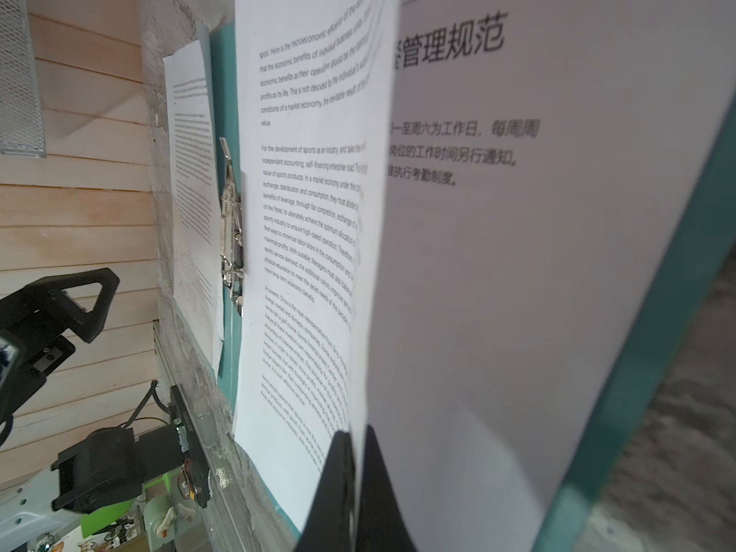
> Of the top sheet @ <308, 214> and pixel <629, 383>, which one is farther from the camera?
top sheet @ <308, 214>
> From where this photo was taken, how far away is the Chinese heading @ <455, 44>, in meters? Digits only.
0.094
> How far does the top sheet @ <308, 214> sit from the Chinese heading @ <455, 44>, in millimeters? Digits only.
93
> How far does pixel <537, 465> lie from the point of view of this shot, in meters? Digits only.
0.092
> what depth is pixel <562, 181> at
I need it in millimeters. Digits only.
79
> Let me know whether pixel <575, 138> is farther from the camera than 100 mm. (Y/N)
N
